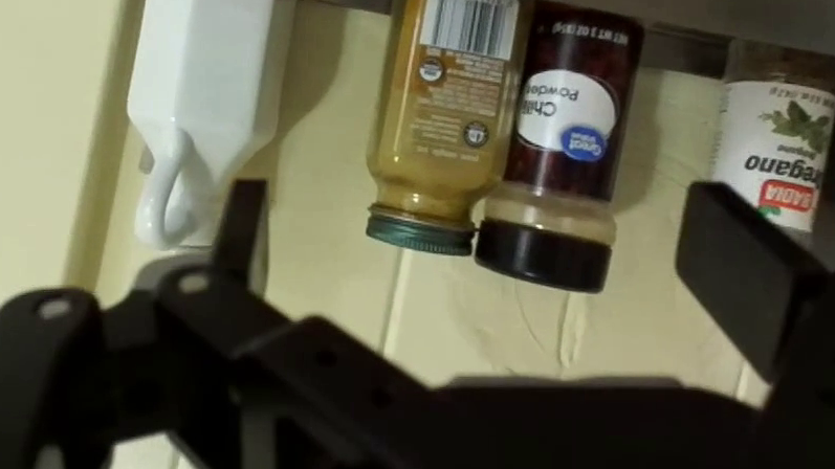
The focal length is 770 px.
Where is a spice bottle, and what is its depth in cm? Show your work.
Location: (546, 228)
Opposite edges: (536, 283), (596, 12)
Size in the image = sqrt((596 - 536)**2 + (283 - 12)**2) = 278 px
Physical size ~ 10.3 cm
Depth = focal length * physical size / size in the image = 770 * 10.3 / 278 = 28.5 cm
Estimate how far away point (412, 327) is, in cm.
35.7
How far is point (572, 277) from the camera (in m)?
0.279
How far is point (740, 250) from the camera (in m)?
0.136
